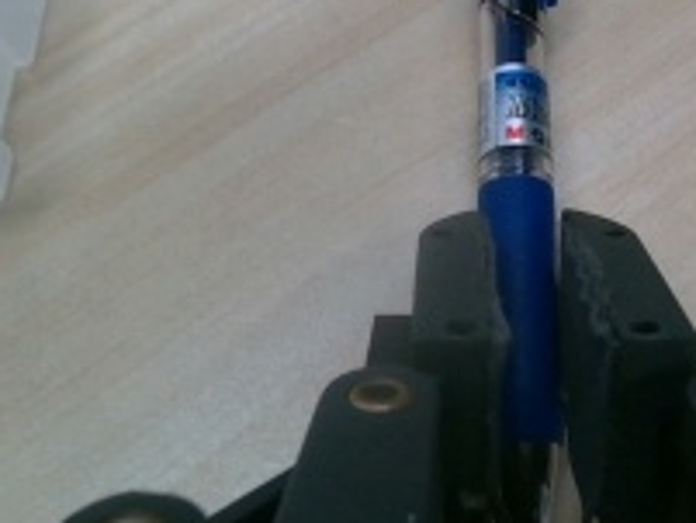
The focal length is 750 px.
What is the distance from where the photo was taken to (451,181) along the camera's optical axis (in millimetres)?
123

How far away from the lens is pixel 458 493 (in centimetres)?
7.9

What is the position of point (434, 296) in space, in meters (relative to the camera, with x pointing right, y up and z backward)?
(0.010, -0.004, -0.082)

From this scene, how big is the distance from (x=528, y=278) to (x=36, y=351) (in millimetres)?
75

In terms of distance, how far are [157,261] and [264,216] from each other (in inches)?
0.72

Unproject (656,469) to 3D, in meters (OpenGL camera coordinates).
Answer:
(0.032, -0.021, -0.074)

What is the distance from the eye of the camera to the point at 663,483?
0.244 ft

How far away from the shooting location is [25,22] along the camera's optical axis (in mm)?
140

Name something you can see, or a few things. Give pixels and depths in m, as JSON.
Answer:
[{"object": "pen", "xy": [524, 244], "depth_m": 0.096}]

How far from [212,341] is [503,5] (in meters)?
0.07

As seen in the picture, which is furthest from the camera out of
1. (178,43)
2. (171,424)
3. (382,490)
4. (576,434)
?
(178,43)

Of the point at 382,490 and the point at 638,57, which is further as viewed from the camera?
the point at 638,57

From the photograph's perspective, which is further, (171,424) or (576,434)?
(171,424)

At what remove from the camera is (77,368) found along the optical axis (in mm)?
119

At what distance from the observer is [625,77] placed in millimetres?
131

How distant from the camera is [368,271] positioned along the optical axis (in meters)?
0.12

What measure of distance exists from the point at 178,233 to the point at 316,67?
3.9cm

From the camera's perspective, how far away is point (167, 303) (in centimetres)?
12.2
